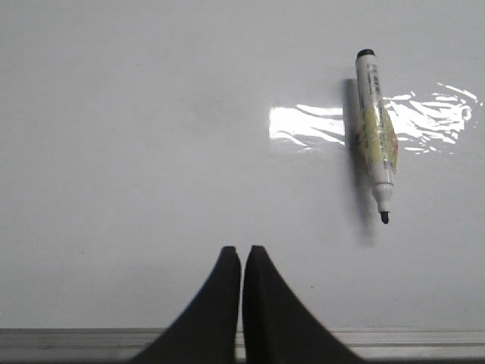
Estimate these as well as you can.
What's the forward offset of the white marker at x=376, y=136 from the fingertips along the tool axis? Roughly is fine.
15 cm

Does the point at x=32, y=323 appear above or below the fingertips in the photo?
below

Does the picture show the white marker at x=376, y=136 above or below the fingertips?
above

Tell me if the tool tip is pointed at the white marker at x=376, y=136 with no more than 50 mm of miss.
no

